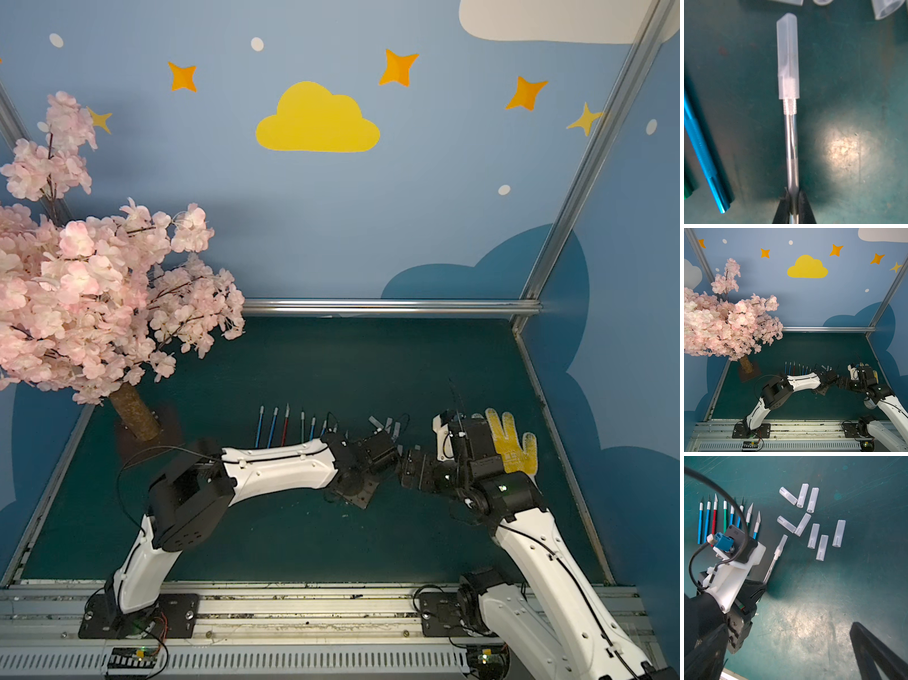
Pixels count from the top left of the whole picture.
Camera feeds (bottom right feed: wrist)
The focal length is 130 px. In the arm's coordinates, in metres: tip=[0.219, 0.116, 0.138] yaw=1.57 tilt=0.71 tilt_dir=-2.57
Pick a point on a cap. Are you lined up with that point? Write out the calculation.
Cap: at (781, 543)
Where the gripper would land if lowered vertically: (820, 602)
Gap right in the picture ≈ -0.072 m
Gap up in the picture ≈ 0.102 m
Picture right, in the arm's axes = (cos(yaw), sin(yaw)) = (cos(1.57), sin(1.57)) = (0.001, 1.000)
Picture up, in the arm's axes = (-sin(yaw), cos(yaw)) = (-1.000, 0.001)
Move = gap right × picture right + gap up × picture up = -0.072 × (0.001, 1.000) + 0.102 × (-1.000, 0.001) = (-0.102, -0.072) m
Target = tip + move = (0.219, 0.116) + (-0.102, -0.072) = (0.117, 0.044) m
Length of the move = √((-0.102)² + (-0.072)²) = 0.125 m
Lined up (within 0.02 m)? 0.125 ≥ 0.02, so no
